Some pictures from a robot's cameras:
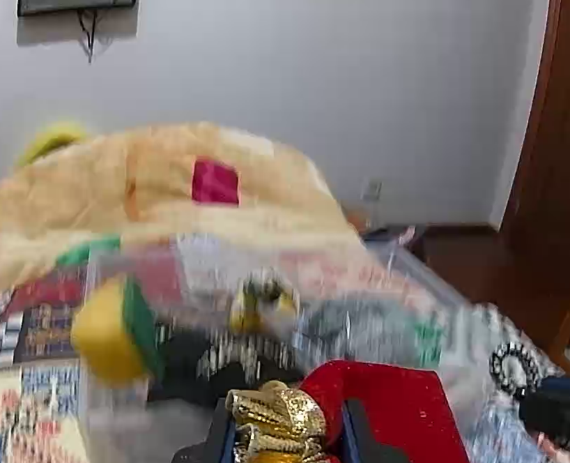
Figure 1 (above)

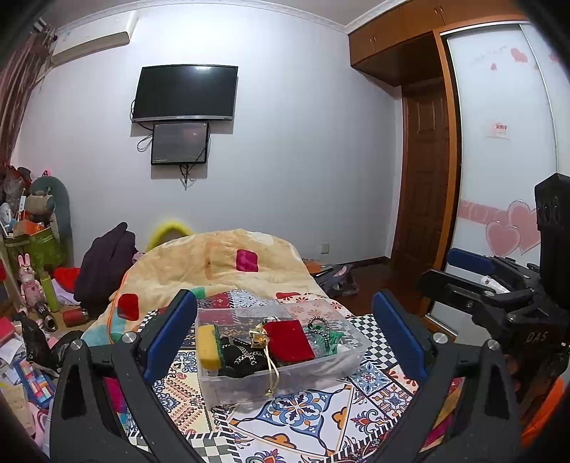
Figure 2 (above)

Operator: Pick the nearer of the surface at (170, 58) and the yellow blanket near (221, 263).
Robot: the yellow blanket near (221, 263)
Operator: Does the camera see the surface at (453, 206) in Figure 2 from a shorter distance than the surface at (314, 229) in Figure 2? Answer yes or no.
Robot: yes
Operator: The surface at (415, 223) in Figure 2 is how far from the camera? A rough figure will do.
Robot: 6 ft
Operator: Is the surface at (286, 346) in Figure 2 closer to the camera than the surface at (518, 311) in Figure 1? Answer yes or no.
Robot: yes
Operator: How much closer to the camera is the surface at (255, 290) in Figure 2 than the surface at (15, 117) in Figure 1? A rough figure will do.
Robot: 2 ft
